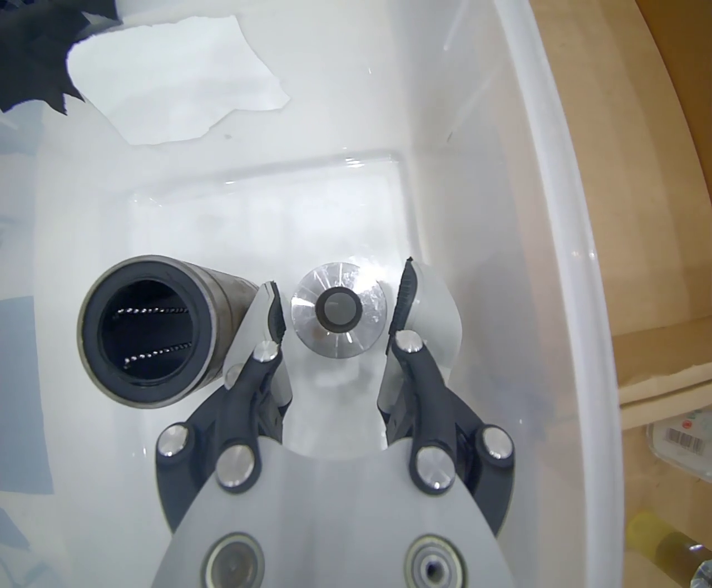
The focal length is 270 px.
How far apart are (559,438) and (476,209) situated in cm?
7.3

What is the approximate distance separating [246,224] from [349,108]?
8.6 centimetres

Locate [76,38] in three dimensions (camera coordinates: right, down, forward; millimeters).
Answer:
(-84, -77, 72)

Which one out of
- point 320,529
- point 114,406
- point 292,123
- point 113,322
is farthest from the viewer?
point 114,406

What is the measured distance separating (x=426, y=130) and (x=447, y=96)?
2.8 cm

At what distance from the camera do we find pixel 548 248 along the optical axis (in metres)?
0.06

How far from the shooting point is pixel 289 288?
0.515ft

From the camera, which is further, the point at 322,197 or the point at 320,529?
the point at 322,197

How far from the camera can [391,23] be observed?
0.279ft

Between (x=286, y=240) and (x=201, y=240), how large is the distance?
51 millimetres

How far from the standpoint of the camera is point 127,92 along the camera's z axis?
0.313 ft

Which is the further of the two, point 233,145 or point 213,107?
point 233,145

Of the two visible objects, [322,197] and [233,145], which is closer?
[233,145]

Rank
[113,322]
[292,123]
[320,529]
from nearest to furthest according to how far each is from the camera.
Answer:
[320,529] → [113,322] → [292,123]

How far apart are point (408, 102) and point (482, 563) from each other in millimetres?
158

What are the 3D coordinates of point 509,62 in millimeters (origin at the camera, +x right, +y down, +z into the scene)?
(44, -59, 66)

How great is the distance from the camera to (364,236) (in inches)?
6.24

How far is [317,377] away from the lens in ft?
0.51

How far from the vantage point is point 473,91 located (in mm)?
83

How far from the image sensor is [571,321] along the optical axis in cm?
5.8

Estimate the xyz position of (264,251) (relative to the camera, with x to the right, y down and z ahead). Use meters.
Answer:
(-0.049, -0.019, 0.158)

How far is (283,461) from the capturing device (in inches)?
2.29

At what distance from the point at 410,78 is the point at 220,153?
0.10 meters
